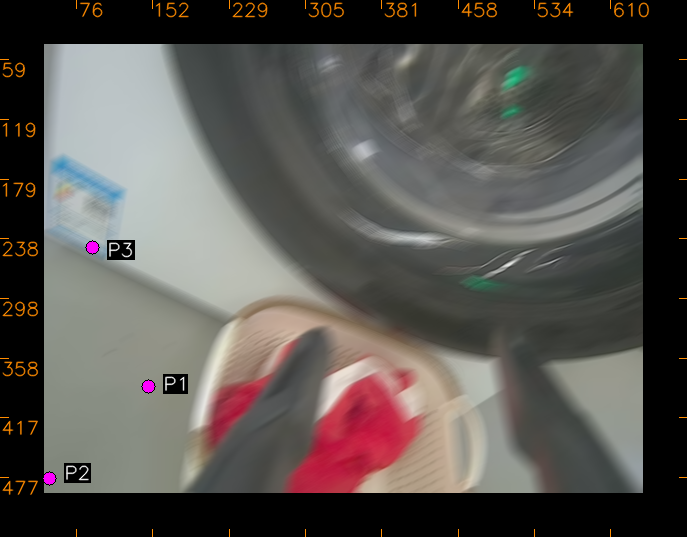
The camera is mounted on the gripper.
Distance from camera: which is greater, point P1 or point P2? Point P1.
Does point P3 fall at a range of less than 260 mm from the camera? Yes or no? No.
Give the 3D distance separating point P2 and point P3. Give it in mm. 238 mm.
